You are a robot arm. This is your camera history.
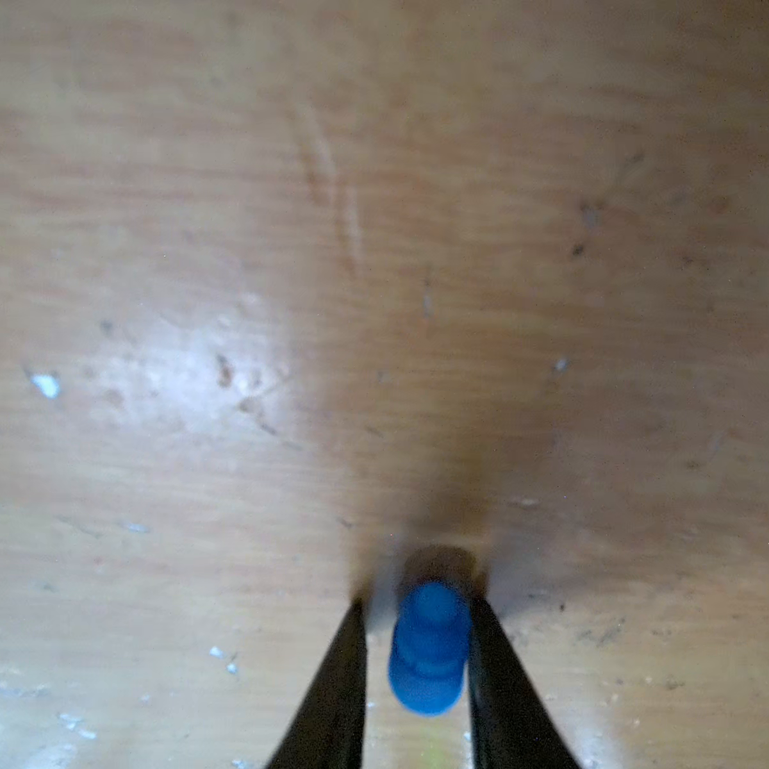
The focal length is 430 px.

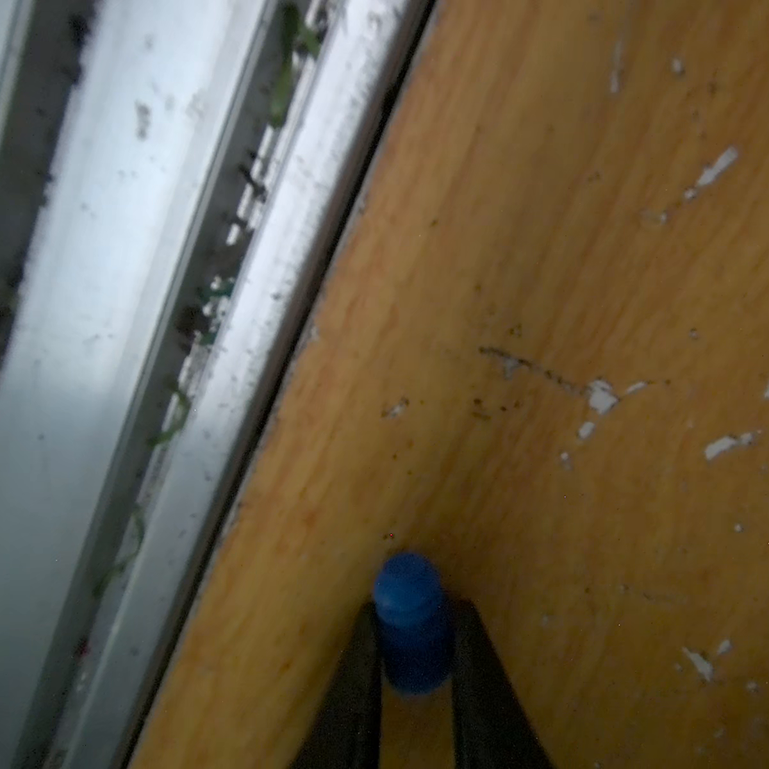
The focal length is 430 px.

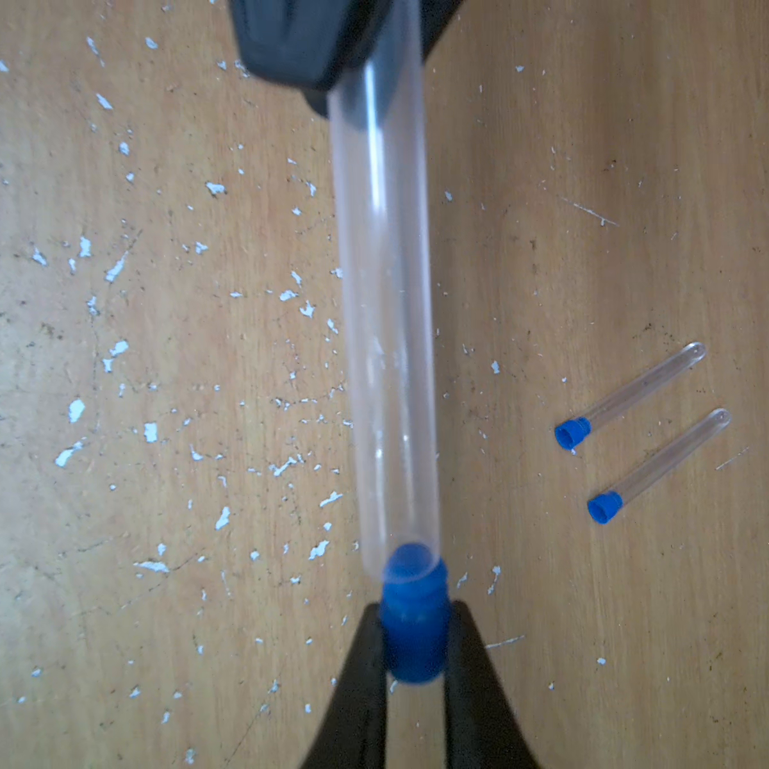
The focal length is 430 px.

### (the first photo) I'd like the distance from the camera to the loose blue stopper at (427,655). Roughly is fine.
Roughly 75 millimeters.

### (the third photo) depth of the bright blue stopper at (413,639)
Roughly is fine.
Roughly 83 millimeters.

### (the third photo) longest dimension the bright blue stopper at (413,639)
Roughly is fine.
Roughly 27 millimeters.

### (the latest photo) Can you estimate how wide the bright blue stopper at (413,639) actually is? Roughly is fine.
Roughly 14 millimeters.

